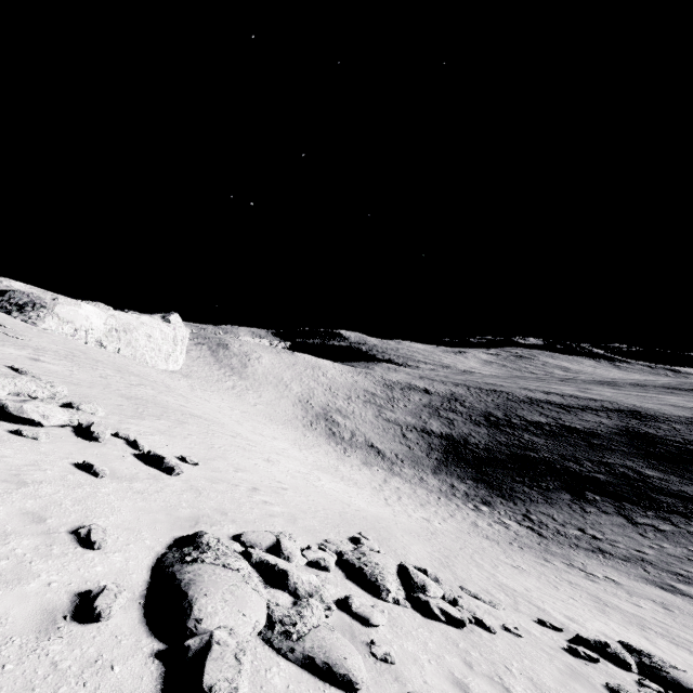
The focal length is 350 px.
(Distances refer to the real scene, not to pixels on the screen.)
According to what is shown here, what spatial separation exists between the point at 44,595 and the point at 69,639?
81cm

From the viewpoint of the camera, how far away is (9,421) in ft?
29.0

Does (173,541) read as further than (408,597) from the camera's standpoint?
No

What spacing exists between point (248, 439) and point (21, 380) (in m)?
13.7

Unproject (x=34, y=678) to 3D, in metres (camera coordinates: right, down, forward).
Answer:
(-2.97, 3.16, 3.30)

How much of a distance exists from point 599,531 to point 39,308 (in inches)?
2087

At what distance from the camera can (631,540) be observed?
92.4 ft

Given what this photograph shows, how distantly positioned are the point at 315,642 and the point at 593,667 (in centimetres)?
852

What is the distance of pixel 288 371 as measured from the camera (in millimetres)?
71188

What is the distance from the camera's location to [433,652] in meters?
6.64

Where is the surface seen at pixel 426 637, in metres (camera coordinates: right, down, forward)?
(1.64, 5.99, 7.14)

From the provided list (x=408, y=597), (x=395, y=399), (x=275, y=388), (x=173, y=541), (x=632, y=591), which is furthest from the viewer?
(x=395, y=399)

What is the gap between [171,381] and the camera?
38.1 metres

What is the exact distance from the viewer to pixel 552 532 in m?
30.0

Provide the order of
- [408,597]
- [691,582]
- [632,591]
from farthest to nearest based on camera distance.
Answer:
[691,582], [632,591], [408,597]

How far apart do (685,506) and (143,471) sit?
48390 mm

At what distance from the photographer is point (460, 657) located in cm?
684

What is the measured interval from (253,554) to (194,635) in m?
2.37

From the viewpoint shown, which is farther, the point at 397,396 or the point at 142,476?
the point at 397,396

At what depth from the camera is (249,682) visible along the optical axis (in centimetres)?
421

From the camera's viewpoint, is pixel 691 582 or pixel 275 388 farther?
pixel 275 388

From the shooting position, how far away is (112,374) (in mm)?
22750

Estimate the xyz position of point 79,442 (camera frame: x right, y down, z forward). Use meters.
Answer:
(-7.38, 2.65, 9.58)
